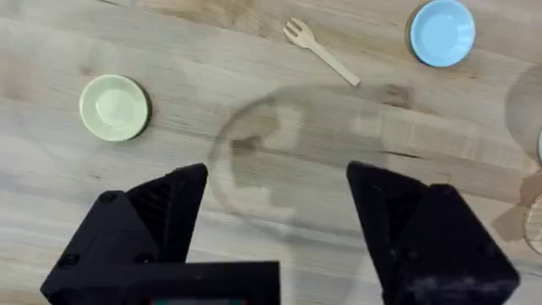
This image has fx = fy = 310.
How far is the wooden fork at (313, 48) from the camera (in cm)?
38.5
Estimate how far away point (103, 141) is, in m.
0.385
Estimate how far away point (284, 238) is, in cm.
41.0
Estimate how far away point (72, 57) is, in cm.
37.1
